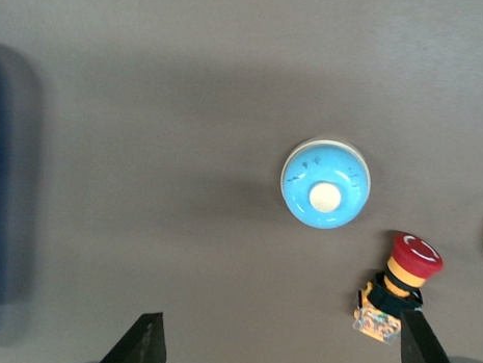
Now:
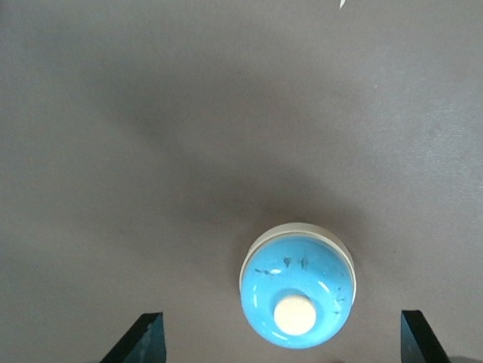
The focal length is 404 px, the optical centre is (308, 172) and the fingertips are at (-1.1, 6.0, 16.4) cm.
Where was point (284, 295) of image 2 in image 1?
[313, 188]
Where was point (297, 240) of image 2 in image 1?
[309, 149]
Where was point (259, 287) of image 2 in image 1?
[294, 190]
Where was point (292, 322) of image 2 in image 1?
[325, 203]
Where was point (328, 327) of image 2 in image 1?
[355, 198]
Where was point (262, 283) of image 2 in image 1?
[295, 187]
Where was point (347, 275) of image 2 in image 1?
[352, 157]
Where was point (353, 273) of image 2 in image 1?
[359, 155]
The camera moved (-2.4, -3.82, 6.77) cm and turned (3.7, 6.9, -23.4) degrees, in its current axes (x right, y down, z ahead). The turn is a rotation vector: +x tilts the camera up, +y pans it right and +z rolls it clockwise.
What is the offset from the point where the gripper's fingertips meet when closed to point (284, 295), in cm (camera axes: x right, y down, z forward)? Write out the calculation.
Same point in image 1: (313, 188)
Lens distortion: small
Without the rotation = (313, 188) rotated by (-3.7, -6.9, 23.4) degrees = (253, 205)
Shift in y = 205 - 295 = -90 px
Pixels from centre = 205 - 172 = 33 px
Depth = (focal length · move down - pixels from centre · move ahead) / shift = (404 · (-3.82) - 33 · 6.77) / (-90) = (-1543.28 - 223.41) / (-90) = -1766.69 / (-90) = 19.6 cm
Right of the camera = (x - centre x) · depth / focal length = (284 - 308) · 19.6 / 404 = -1.2 cm
Down from the camera = (y - centre y) · depth / focal length = (295 - 172) · 19.6 / 404 = 6.0 cm
From the fingertips = (right, down, depth) - fingertips = (-1.2, 6.0, 19.6) - (-1.1, 6.0, 16.4) = (-0.1, 0.0, 3.2) cm
Between the fingers? no
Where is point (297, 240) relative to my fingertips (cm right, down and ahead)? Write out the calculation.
Same point in image 1: (309, 149)
Lens distortion: small
Without the rotation = (309, 149) rotated by (-3.7, -6.9, 23.4) degrees = (265, 167)
Shift in y = 167 - 240 = -73 px
Pixels from centre = 167 - 172 = -5 px
Depth = (focal length · move down - pixels from centre · move ahead) / shift = (404 · (-3.82) - (-5) · 6.77) / (-73) = (-1543.28 - (-33.85)) / (-73) = -1509.43 / (-73) = 20.7 cm
Right of the camera = (x - centre x) · depth / focal length = (297 - 308) · 20.7 / 404 = -0.6 cm
Down from the camera = (y - centre y) · depth / focal length = (240 - 172) · 20.7 / 404 = 3.5 cm
From the fingertips = (right, down, depth) - fingertips = (-0.6, 3.5, 20.7) - (-1.1, 6.0, 16.4) = (0.5, -2.5, 4.3) cm
Between the fingers? no
